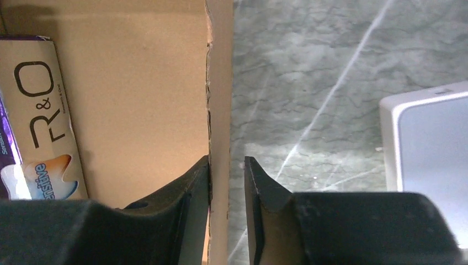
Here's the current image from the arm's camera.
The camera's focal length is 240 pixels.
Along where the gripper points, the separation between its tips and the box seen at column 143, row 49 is 7 centimetres.
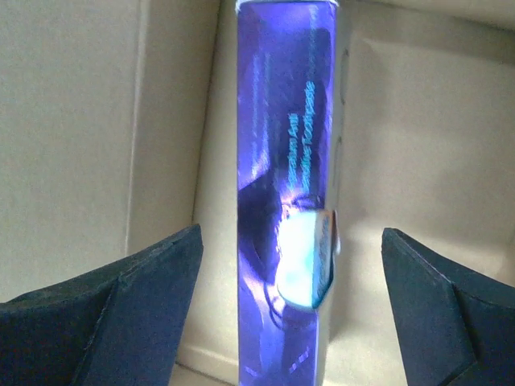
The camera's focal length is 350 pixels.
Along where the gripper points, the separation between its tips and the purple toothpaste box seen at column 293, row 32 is 5 centimetres.
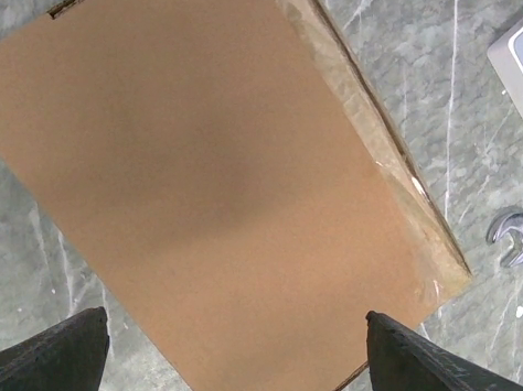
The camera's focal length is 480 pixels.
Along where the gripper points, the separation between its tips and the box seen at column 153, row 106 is 13 centimetres.
